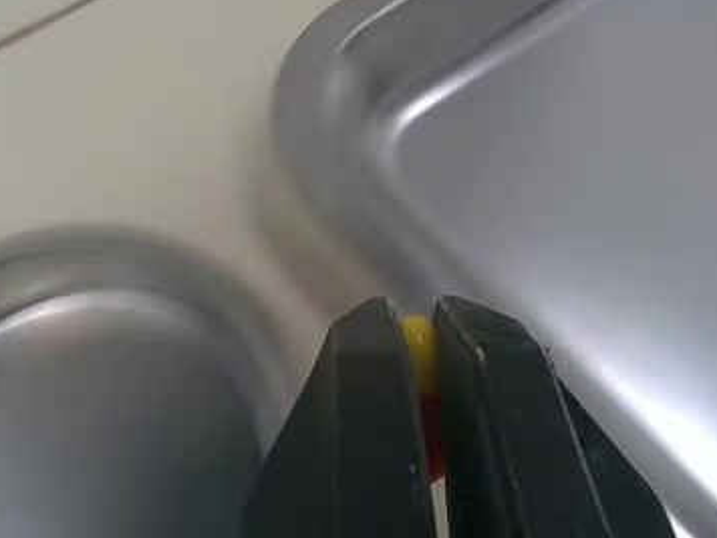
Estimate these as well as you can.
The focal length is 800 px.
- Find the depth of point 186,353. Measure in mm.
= 175
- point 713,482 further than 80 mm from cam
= yes
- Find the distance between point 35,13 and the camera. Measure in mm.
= 234
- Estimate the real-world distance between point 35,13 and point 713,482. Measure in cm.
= 22.1
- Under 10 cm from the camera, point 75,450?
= no
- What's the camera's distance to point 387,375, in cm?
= 7.6
